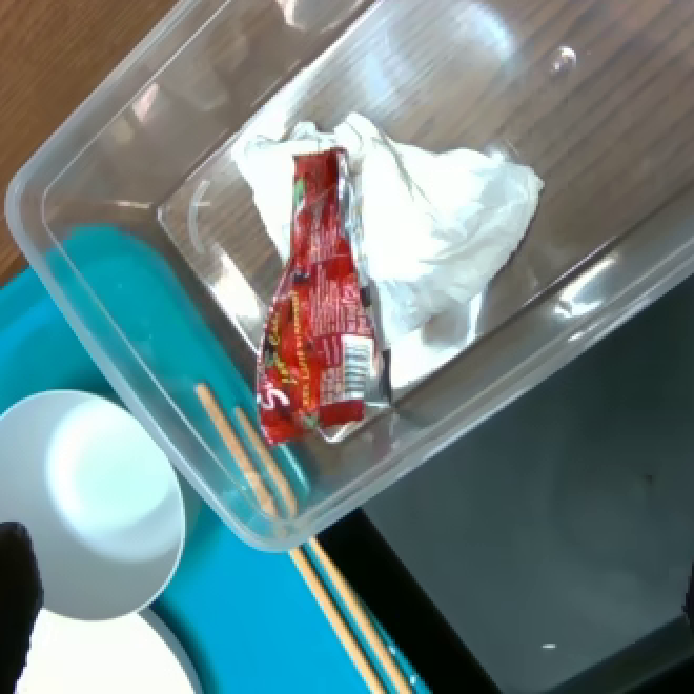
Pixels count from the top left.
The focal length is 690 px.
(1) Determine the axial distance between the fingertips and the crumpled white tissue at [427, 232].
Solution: Roughly 22.7 cm.
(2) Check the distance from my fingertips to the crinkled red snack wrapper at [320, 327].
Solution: Roughly 22.6 cm.
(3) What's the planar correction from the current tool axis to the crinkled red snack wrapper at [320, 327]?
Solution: 2.0 cm left and 6.7 cm down.
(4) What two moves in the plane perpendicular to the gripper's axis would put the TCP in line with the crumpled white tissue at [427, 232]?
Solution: 2.9 cm right and 2.5 cm down.
